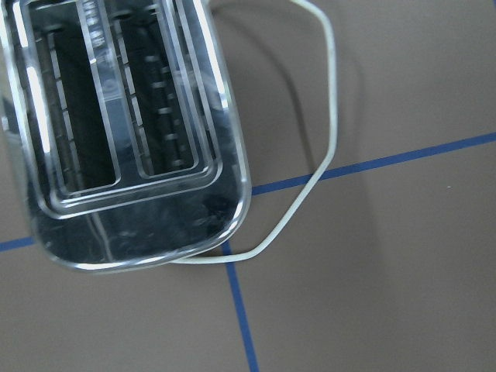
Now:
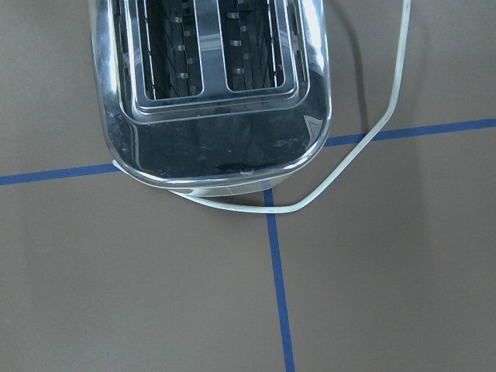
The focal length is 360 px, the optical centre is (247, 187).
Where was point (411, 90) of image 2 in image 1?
[353, 127]
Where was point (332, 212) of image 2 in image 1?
[289, 254]
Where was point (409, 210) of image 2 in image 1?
[363, 243]
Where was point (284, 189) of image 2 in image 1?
[240, 236]
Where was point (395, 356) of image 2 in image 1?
out of view
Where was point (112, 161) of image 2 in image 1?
hidden
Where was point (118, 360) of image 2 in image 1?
out of view
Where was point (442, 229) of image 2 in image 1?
[397, 258]
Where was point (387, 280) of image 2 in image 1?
[350, 315]
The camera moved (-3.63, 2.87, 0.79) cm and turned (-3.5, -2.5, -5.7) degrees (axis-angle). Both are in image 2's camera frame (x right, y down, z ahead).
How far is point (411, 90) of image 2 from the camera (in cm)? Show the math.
Match in image 1: (353, 127)
Lens distortion: small
Without the rotation = (353, 127) rotated by (3.5, 2.5, 5.7) degrees = (378, 115)
Shift in x = 378 - 411 = -33 px
Pixels from centre = 378 - 247 = 131 px
Depth = (focal length × move right - pixels from centre × move ahead) / shift = (360 × (-3.63) - 131 × 0.79) / (-33) = (-1306.8 - 103.49) / (-33) = -1410.29 / (-33) = 42.7 cm
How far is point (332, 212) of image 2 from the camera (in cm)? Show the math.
Match in image 1: (289, 254)
Lens distortion: small
Without the rotation = (289, 254) rotated by (3.5, 2.5, 5.7) degrees = (299, 236)
Shift in x = 299 - 332 = -33 px
Pixels from centre = 299 - 247 = 52 px
Depth = (focal length × move right - pixels from centre × move ahead) / shift = (360 × (-3.63) - 52 × 0.79) / (-33) = (-1306.8 - 41.08) / (-33) = -1347.88 / (-33) = 40.8 cm
